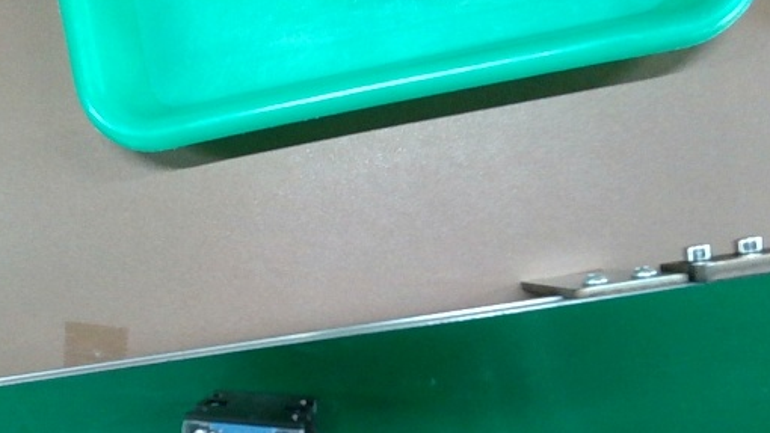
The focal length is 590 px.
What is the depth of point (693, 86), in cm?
22.6
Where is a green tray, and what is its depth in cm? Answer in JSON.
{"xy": [203, 39], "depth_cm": 24.2}
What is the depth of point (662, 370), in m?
0.17
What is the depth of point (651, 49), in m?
0.20
